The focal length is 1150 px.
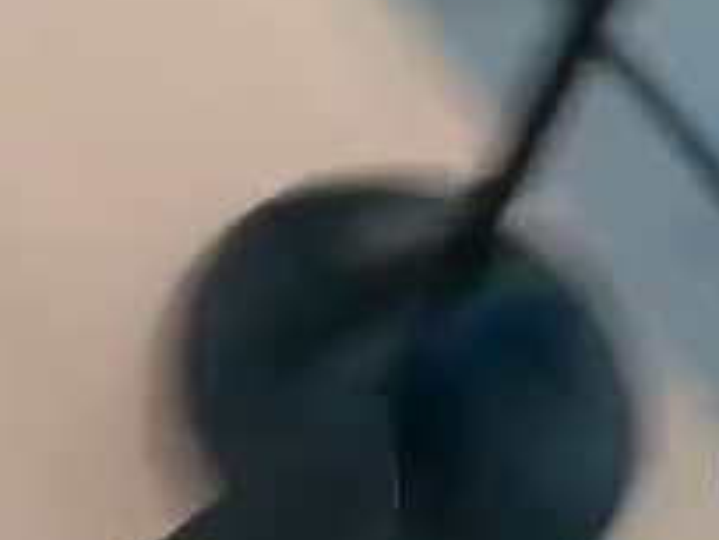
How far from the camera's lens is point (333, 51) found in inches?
8.02

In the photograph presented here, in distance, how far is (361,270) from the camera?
153 mm

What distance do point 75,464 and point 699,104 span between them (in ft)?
5.99

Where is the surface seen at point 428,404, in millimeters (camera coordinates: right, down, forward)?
(9, 16, 141)

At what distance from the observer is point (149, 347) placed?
0.16m

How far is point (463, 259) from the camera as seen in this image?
5.41 inches

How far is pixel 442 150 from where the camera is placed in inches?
7.65

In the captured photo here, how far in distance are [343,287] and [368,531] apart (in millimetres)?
66

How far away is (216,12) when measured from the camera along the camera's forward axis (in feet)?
0.67

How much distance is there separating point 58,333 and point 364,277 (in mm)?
42

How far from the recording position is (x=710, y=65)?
1925 mm

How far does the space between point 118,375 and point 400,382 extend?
3.9cm

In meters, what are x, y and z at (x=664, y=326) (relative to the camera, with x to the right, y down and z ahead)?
(0.413, 0.076, 1.520)

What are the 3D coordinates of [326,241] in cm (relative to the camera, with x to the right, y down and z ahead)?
(-0.4, -0.4, 16.0)

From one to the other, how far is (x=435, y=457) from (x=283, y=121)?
7.3cm

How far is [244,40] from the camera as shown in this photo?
0.658ft

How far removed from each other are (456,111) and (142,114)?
54 mm

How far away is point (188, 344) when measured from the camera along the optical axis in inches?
6.12
